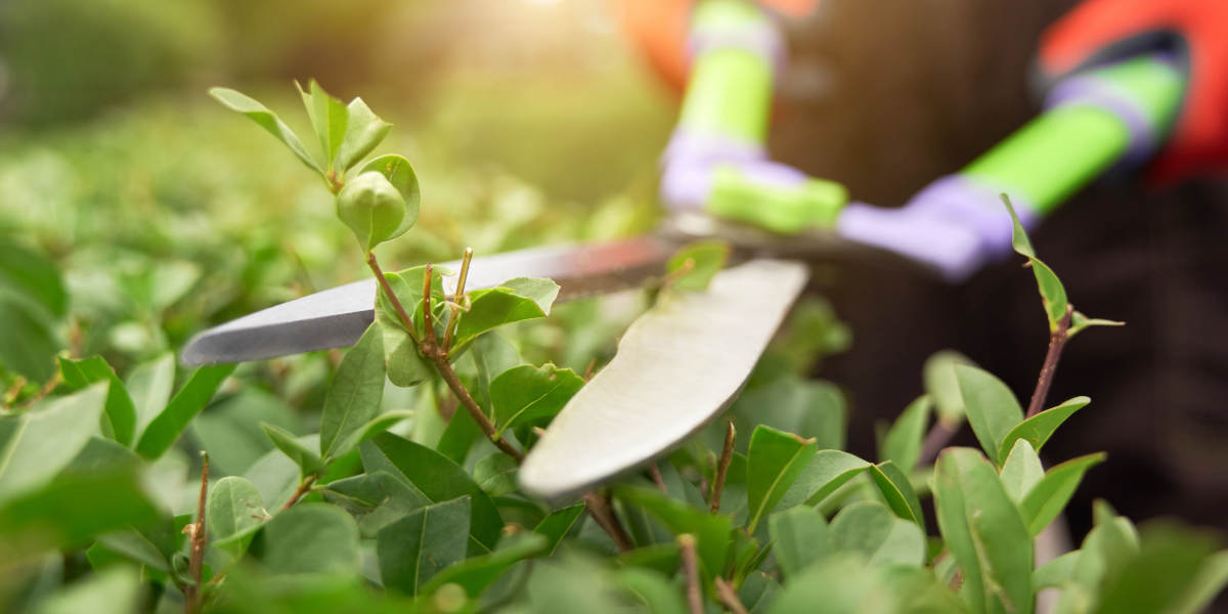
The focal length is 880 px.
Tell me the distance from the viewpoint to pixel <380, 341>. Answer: 0.279 m
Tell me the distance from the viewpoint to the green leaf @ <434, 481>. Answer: 0.287 m
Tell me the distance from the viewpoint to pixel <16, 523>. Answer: 0.189 m
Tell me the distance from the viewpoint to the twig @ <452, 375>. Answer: 0.283 m
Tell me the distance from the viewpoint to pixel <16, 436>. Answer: 0.234 m
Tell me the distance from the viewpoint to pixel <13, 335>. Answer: 0.408 m
